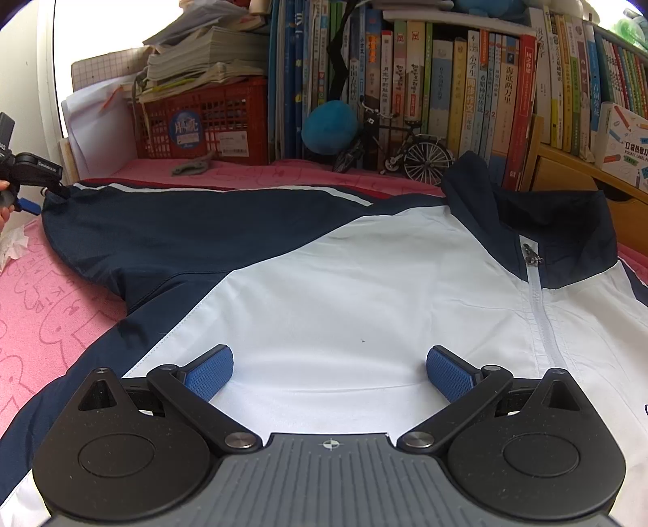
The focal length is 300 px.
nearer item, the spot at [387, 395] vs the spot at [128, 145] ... The spot at [387, 395].
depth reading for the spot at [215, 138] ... 17.1 inches.
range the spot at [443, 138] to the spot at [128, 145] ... 24.4 inches.
